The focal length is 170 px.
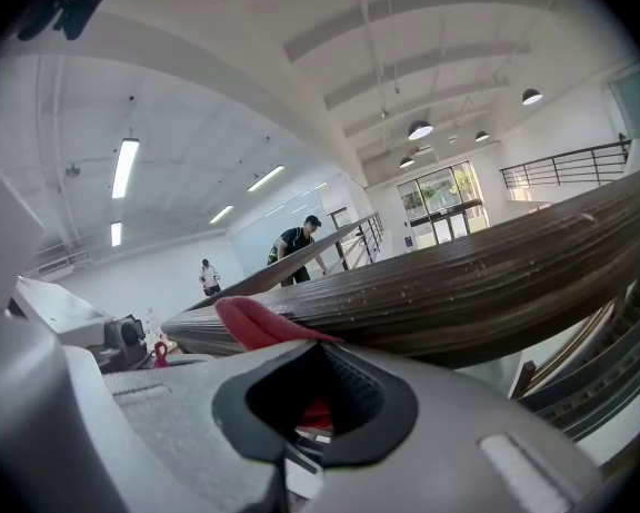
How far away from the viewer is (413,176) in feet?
18.952

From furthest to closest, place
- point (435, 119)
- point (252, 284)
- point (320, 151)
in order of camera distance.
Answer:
point (435, 119) > point (320, 151) > point (252, 284)

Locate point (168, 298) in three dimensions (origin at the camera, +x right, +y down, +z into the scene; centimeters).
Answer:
(-449.6, 124.8, 390.6)

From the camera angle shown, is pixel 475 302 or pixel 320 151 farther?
pixel 320 151

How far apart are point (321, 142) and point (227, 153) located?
8.852 ft

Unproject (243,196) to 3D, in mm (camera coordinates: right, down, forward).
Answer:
(-2618, -2069, 5313)

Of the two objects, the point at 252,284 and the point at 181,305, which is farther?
the point at 181,305

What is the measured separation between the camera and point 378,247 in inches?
146.00

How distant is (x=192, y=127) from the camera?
205.6 centimetres

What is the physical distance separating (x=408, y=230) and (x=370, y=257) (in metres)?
5.094

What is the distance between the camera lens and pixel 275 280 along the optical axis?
638mm

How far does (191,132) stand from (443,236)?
860.7cm

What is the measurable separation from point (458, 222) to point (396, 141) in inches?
161.81

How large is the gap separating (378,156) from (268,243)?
534.5 cm

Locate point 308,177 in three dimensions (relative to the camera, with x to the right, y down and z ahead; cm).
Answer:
(-34.3, -231.9, 465.2)

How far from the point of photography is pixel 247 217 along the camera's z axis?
18.073 feet

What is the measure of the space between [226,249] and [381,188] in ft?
21.695

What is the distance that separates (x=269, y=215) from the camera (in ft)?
16.926

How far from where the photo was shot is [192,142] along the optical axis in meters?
2.394

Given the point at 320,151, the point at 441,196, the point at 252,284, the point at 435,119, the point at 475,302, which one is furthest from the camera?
the point at 441,196

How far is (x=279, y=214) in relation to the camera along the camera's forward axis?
502.3cm

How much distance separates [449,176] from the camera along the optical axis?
213.04 inches

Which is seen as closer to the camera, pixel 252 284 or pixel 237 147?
pixel 252 284
